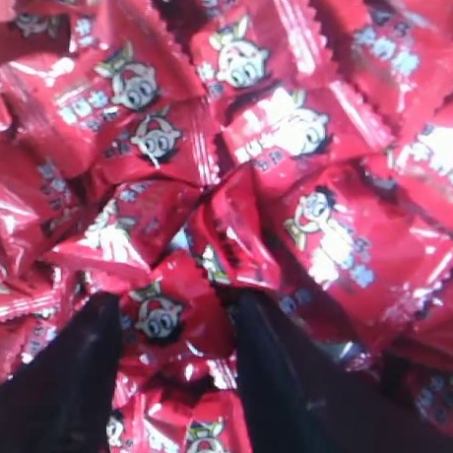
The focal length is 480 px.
### Which way is the candies @ (263, 128) from the gripper, left or right?
Right.

### How far to go forward till I'm level with the candies @ (263, 128) (cm)?
0.8 centimetres.

### From what the wrist cam shows, up or down to be dead-on the candies @ (263, 128)?
Up.

